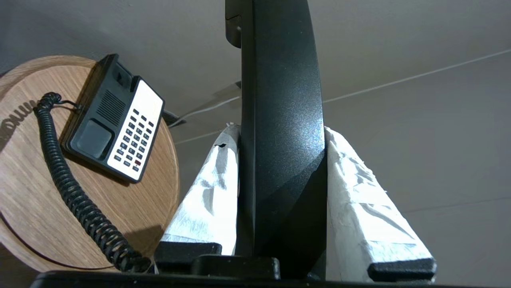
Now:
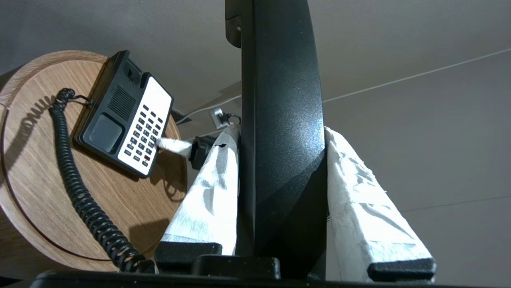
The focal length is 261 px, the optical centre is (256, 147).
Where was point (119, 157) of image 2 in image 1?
[108, 162]
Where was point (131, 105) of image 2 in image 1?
[120, 109]
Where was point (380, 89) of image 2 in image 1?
[374, 90]
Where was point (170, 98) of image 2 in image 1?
[161, 101]
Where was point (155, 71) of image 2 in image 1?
[147, 74]
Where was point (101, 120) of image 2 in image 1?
[89, 126]
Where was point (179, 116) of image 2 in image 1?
[173, 119]
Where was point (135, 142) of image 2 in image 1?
[125, 147]
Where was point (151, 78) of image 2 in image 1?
[141, 81]
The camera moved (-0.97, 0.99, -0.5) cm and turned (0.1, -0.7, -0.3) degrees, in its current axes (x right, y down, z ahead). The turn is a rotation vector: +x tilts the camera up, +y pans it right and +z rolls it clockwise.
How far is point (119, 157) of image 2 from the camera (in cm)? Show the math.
In image 1: (108, 162)
Lens distortion: small
With the camera's turn undone = (108, 162) rotated by (-0.1, 0.7, 0.3) degrees = (112, 162)
Shift in x = 112 − 119 = -7 px, too small to triangulate
Estimated depth ≈ 45.8 cm
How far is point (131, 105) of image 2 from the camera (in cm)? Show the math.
In image 1: (120, 109)
Lens distortion: small
With the camera's turn undone = (120, 109) rotated by (-0.1, 0.7, 0.3) degrees = (124, 109)
Shift in x = 124 − 131 = -7 px, too small to triangulate
Estimated depth ≈ 49.0 cm
